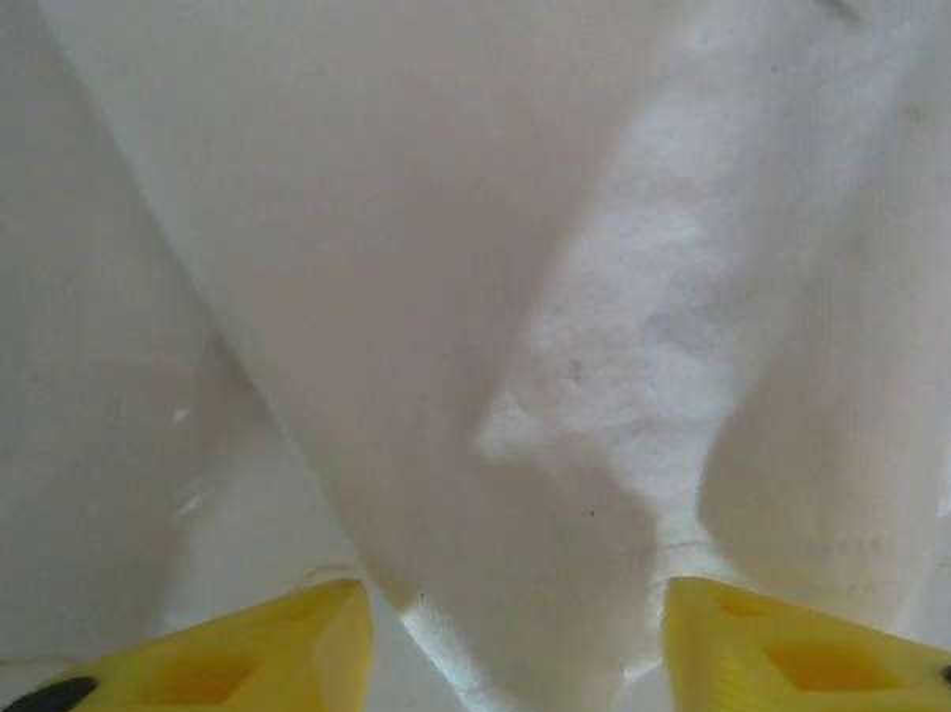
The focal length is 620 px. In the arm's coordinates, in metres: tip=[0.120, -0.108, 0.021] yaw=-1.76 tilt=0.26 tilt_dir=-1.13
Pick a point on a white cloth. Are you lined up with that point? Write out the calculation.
White cloth: pixel (370, 174)
Going straight down, the gripper lands at: (508, 584)
Gap right in the picture ~ -0.017 m
Gap up in the picture ~ 0.063 m
Picture right, in the arm's axes = (cos(yaw), sin(yaw)) = (cos(-1.76), sin(-1.76)) = (-0.188, -0.982)
Picture up, in the arm's axes = (-sin(yaw), cos(yaw)) = (0.982, -0.188)
Move = gap right * picture right + gap up * picture up = -0.017 * (-0.188, -0.982) + 0.063 * (0.982, -0.188) = (0.065, 0.005) m
Goal = tip + move = (0.120, -0.108) + (0.065, 0.005) = (0.185, -0.103) m
Length of the move = sqrt(0.065**2 + 0.005**2) = 0.065 m
Lined up (within 0.02 m)? 0.065 >= 0.02, so no
